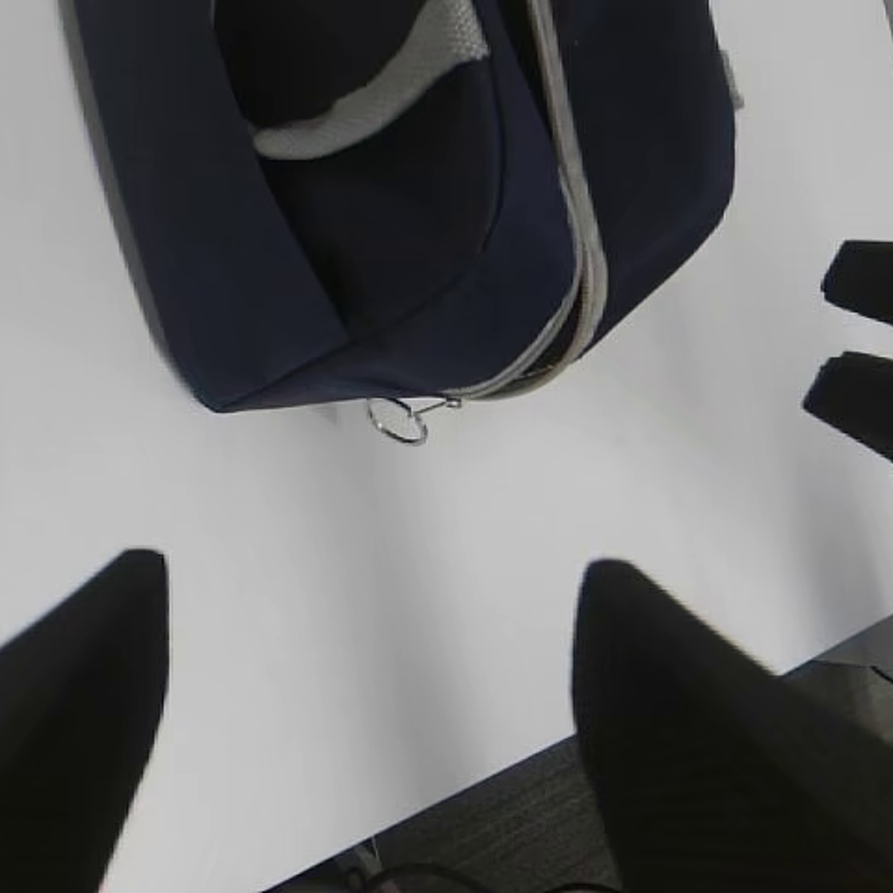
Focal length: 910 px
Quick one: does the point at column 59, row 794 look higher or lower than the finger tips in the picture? In the picture, the point at column 59, row 794 appears lower than the finger tips.
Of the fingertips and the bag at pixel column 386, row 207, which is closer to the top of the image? The bag at pixel column 386, row 207 is nearer the top of the image than the fingertips.
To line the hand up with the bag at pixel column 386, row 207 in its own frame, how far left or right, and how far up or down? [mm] It's 2 millimetres right and 34 millimetres up in the gripper's frame.
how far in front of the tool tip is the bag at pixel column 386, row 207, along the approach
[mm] 164 millimetres more.
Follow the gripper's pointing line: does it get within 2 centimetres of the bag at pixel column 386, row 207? no
